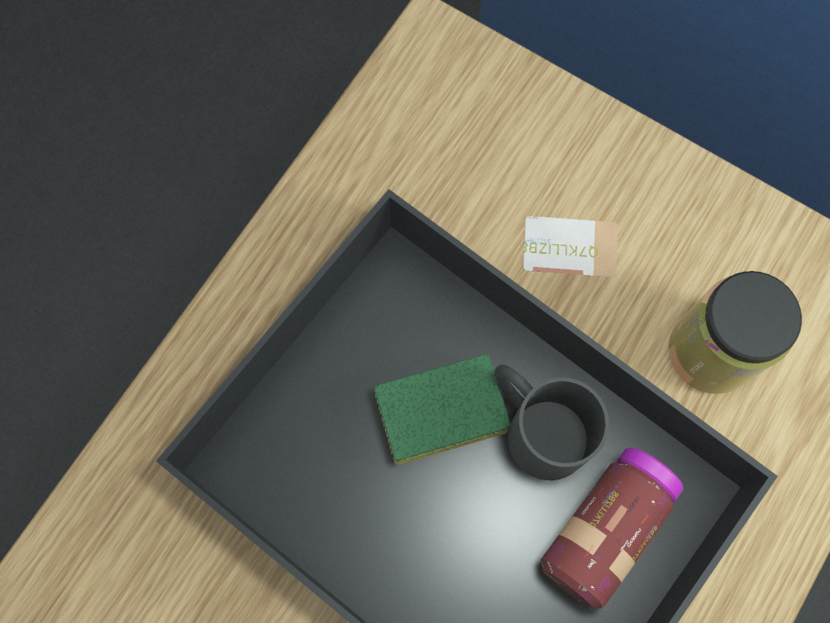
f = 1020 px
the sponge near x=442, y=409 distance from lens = 34.3in.
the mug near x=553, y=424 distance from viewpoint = 35.3in.
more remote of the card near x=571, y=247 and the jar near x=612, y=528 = The card.
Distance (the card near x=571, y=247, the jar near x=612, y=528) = 10.6in.
